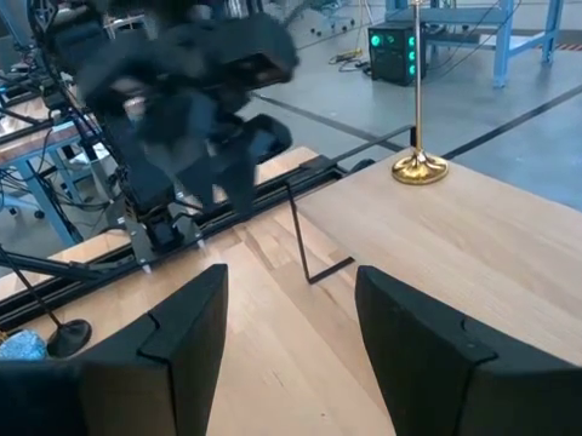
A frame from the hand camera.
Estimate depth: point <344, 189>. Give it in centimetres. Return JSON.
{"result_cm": 51.6}
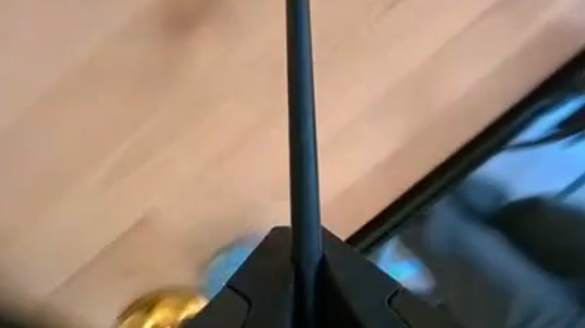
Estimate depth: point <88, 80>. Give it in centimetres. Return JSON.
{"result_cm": 23.2}
